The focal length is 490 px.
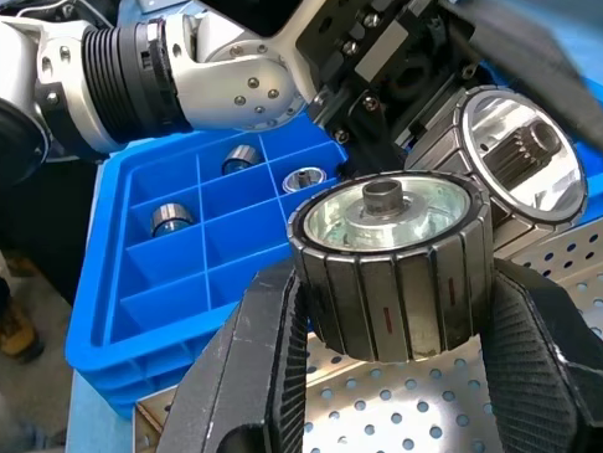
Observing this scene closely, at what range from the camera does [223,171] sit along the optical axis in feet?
1.330

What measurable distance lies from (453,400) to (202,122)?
186 millimetres

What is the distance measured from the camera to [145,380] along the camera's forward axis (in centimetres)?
25.0

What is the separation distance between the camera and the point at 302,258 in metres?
0.085

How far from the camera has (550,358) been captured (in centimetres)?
6.3

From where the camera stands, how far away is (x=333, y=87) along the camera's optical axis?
0.148 m

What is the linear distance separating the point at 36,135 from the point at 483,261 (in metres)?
0.216

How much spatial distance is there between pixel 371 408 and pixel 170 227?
0.192 m

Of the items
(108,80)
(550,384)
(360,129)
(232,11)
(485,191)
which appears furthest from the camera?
(108,80)

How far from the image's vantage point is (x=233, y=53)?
0.219m

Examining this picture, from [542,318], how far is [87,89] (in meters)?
0.219

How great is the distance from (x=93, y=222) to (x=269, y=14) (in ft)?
0.830

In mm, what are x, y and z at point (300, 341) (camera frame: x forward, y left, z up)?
(79, 0, -19)

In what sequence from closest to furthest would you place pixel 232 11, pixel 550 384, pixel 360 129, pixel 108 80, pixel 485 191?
1. pixel 550 384
2. pixel 485 191
3. pixel 232 11
4. pixel 360 129
5. pixel 108 80

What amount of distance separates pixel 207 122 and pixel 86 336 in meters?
0.128

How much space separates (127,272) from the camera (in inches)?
12.66

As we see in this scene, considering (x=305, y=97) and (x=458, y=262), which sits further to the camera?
(x=305, y=97)

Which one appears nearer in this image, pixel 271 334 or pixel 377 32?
pixel 271 334

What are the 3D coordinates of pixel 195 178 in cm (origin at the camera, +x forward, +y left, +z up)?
(42.2, 9.0, 4.1)

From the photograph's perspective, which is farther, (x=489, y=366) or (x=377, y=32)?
(x=377, y=32)

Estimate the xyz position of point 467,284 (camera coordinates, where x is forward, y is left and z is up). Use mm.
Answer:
(79, -28, -10)

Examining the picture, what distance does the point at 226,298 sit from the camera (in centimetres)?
30.8

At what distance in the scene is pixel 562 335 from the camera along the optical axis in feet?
0.215
